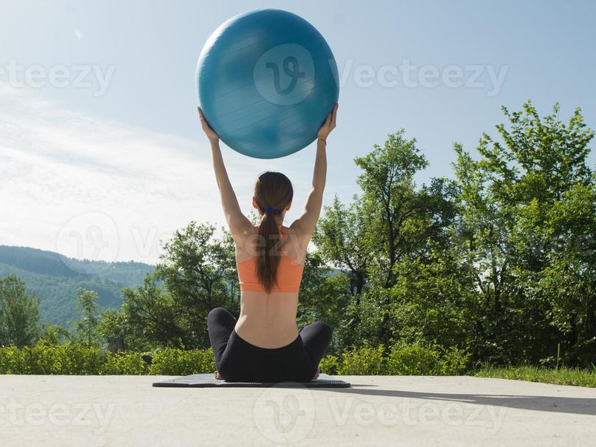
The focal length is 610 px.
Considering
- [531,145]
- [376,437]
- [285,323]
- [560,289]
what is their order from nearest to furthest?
1. [376,437]
2. [285,323]
3. [560,289]
4. [531,145]

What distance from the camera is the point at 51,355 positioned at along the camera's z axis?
928cm

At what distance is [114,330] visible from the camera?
1591 inches

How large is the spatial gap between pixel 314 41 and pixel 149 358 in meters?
5.84

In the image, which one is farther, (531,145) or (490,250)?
(531,145)

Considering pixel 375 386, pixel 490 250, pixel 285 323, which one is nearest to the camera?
pixel 285 323

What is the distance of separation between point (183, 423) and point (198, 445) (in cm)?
53

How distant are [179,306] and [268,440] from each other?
3730cm

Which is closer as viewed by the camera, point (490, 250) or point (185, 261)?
point (490, 250)

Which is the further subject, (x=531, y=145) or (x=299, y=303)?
(x=299, y=303)

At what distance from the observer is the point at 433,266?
22.2m

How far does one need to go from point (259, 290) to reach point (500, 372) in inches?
225

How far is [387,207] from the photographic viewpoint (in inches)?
1290

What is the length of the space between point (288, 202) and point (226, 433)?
2.69m

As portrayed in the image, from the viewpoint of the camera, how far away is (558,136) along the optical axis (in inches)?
967

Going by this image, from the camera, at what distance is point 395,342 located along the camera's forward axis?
25.2 meters

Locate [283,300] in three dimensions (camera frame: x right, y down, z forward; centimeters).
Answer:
(-12, 61, 476)

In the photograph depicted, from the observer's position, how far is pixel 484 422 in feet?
9.76

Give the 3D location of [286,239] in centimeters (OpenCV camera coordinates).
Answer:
(-9, 12, 470)

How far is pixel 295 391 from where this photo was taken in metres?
4.43

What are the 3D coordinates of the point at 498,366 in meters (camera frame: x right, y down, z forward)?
(5.39, 3.85, 16.41)

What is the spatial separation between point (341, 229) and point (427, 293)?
15431 millimetres

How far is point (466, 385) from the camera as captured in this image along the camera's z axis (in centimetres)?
616
